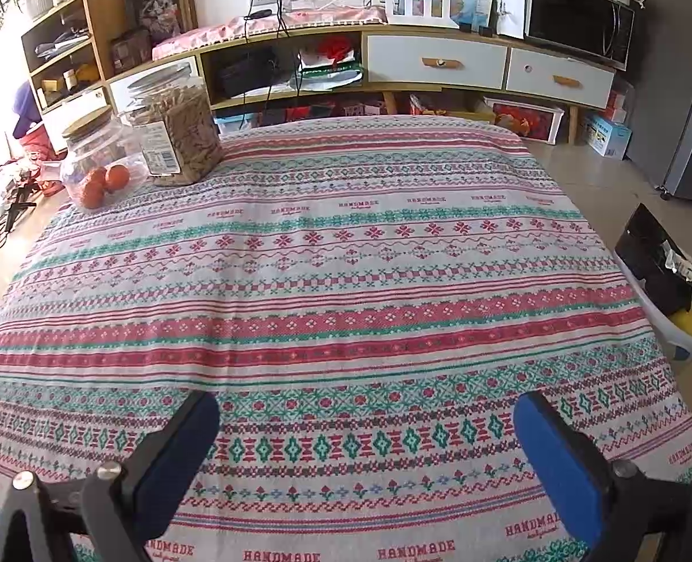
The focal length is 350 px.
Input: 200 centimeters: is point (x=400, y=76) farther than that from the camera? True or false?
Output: False.
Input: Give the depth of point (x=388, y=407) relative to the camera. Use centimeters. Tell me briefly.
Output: Maybe 20.9 centimeters.
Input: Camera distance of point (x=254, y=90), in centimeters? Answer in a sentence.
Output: It's roughly 105.6 centimeters from the lens.
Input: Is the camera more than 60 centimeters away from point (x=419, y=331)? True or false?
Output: False.
